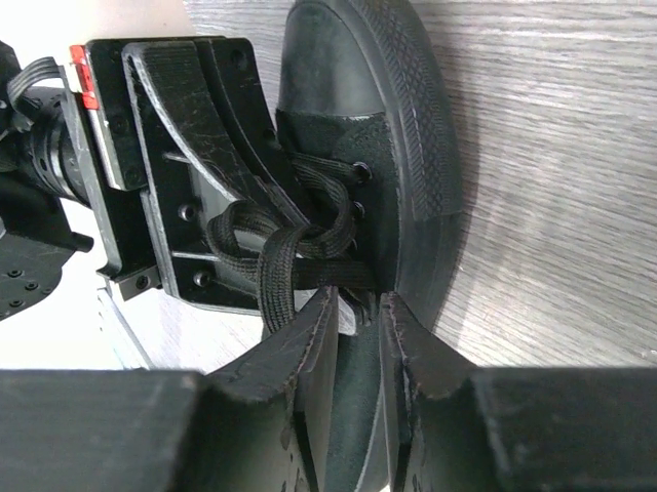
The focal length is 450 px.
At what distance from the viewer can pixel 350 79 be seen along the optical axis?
15.8 centimetres

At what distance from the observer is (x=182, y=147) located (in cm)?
15.4

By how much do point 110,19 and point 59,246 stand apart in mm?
126

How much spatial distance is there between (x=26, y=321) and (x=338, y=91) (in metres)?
0.741

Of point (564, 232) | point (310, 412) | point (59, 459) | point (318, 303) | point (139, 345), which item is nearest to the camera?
point (59, 459)

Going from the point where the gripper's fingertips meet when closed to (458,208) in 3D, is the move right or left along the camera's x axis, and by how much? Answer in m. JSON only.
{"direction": "right", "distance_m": 0.040}

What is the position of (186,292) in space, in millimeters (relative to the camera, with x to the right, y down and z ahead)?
(-58, 19, 186)

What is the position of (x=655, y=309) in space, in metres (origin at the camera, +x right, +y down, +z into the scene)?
(0.100, 0.019, 0.127)

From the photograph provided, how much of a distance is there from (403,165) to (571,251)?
0.065 meters

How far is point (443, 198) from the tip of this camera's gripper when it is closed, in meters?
0.050

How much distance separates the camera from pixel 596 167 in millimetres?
135

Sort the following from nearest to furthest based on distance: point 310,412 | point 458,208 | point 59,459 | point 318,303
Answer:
point 59,459
point 310,412
point 318,303
point 458,208

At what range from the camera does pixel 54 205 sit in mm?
254

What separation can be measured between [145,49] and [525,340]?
0.548 ft

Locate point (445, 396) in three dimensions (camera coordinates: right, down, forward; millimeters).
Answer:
(11, 15, 42)

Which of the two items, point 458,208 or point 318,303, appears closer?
point 318,303

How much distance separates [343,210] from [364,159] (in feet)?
0.072

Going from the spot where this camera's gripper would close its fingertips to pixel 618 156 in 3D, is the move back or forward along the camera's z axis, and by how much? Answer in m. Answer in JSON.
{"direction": "back", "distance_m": 0.020}

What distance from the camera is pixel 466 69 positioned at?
0.167 meters

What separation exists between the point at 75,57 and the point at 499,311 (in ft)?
0.571

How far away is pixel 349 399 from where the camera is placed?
194 millimetres

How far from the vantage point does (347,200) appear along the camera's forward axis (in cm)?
17.3

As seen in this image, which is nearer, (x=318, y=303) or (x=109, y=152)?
(x=318, y=303)

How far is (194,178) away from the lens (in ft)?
0.576

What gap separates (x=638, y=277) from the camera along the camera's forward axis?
0.129m

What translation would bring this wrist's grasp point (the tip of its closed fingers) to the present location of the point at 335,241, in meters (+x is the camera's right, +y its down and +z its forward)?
(-0.007, -0.019, 0.017)

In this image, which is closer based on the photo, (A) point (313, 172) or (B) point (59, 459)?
(B) point (59, 459)
